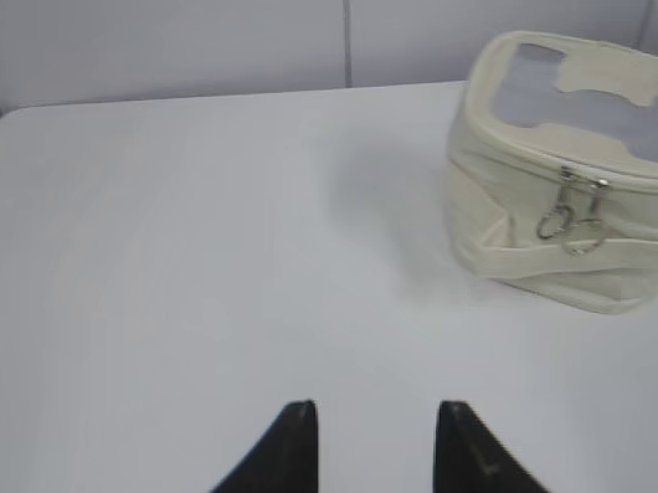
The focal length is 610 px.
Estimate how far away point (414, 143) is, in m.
0.63
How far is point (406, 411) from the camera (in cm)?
40.9
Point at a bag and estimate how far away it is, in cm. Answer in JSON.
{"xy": [587, 145], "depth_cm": 39.2}
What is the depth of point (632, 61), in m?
0.45
